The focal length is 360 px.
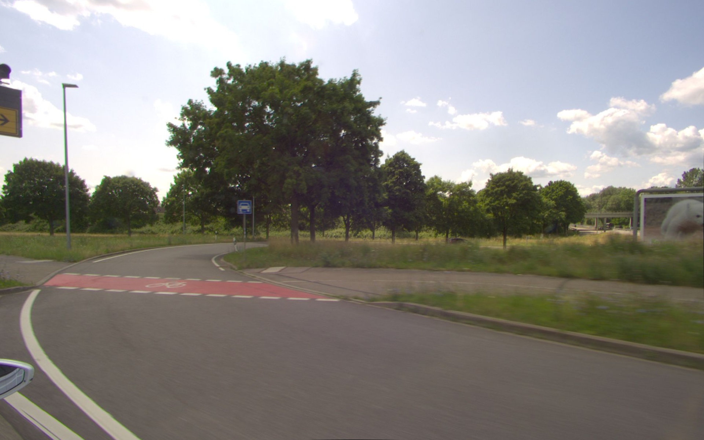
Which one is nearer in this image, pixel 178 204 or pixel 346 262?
pixel 346 262

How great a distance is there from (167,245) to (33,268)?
673 inches

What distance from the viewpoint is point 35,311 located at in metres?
6.66

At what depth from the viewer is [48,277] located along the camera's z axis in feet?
36.0

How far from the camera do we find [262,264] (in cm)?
1610

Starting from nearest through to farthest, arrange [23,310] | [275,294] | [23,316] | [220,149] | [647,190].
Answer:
[23,316], [23,310], [275,294], [220,149], [647,190]

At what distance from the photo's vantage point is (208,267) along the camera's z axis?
16124 mm

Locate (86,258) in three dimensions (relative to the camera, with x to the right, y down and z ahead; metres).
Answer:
(-12.87, 1.49, 17.41)

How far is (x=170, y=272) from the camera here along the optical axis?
45.4 ft

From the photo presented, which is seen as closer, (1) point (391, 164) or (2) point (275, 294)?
(2) point (275, 294)

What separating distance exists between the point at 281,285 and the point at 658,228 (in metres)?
40.2

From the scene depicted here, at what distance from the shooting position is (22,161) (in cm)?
5712

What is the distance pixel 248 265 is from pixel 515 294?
12.0 m

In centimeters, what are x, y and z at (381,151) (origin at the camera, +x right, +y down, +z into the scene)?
(212, -533, 2656)

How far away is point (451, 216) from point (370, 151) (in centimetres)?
3314

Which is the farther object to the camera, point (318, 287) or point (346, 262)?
point (346, 262)

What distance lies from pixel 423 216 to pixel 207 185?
33803 mm

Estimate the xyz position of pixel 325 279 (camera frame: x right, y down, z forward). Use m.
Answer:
(-0.90, 1.68, 11.84)

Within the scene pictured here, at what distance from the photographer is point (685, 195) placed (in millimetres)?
33900

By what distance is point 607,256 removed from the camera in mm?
10467

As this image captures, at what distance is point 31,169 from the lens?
56593 millimetres

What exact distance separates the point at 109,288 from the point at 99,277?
8.55 ft

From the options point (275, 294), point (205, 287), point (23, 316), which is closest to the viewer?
point (23, 316)
